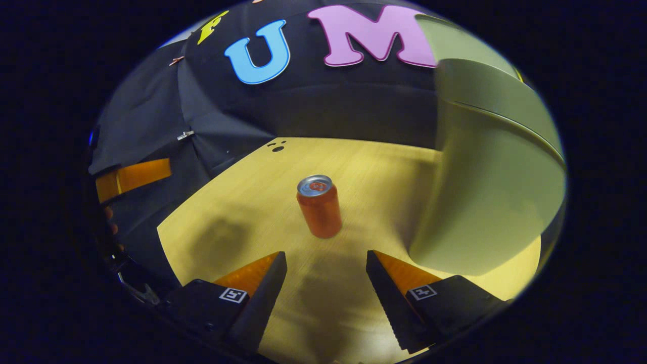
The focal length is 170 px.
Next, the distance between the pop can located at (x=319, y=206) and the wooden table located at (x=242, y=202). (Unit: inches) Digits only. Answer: 11.2
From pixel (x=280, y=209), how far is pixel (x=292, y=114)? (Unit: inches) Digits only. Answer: 17.7
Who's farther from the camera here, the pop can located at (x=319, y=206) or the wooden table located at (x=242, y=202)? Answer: wooden table
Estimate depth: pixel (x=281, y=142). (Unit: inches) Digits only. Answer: 29.0
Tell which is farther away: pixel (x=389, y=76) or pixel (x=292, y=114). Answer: pixel (x=292, y=114)
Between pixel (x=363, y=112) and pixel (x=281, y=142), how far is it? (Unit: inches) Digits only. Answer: 16.9
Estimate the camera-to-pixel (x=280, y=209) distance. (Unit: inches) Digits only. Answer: 14.4
